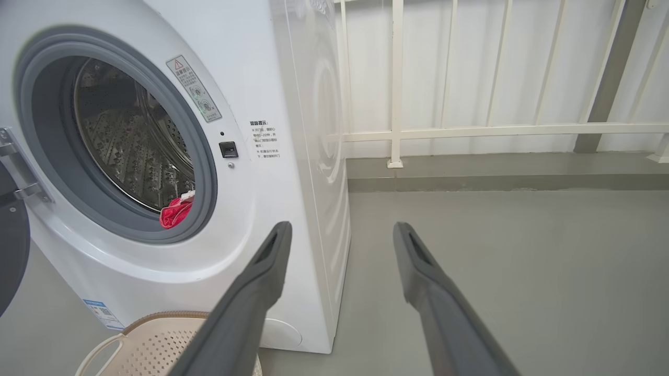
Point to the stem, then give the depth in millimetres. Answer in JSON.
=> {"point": null, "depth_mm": null}
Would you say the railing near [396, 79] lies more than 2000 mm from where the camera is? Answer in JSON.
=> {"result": false}
